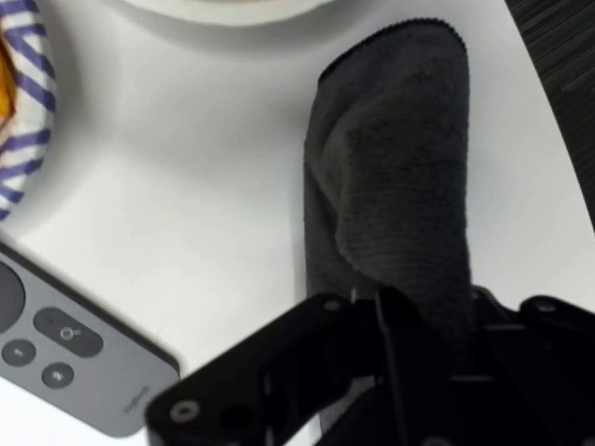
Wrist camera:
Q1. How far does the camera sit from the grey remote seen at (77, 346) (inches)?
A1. About 8.5 inches.

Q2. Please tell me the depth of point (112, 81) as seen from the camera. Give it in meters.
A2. About 0.200 meters.

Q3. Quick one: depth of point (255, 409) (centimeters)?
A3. About 8.7 centimeters.

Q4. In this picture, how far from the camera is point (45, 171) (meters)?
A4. About 0.201 meters.

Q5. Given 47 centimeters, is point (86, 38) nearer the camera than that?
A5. Yes.

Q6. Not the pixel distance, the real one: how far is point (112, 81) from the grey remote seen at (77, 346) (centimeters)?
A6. About 12.2 centimeters.

